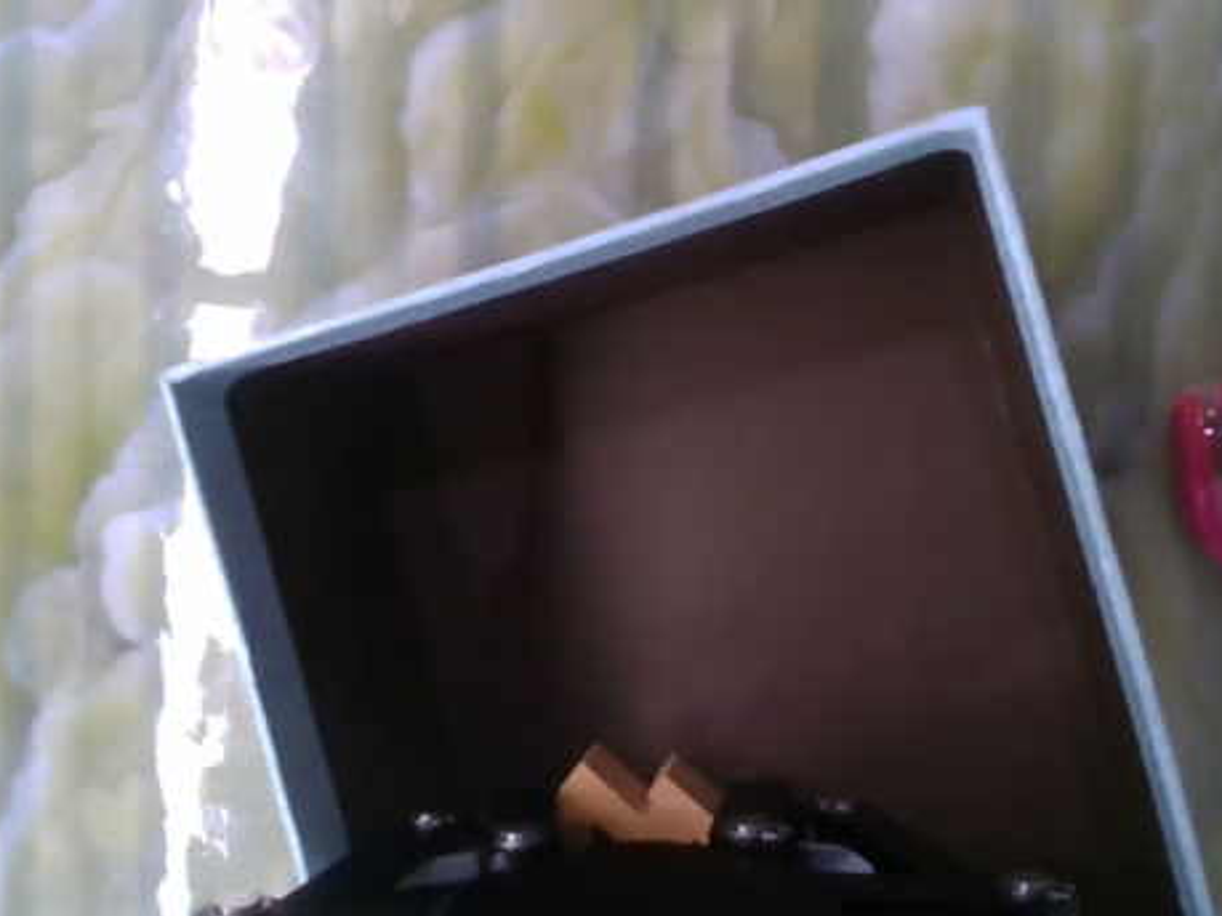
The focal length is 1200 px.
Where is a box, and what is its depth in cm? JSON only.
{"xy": [653, 501], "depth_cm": 26.7}
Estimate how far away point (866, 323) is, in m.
0.256
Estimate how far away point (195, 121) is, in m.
0.285
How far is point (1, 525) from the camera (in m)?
0.302
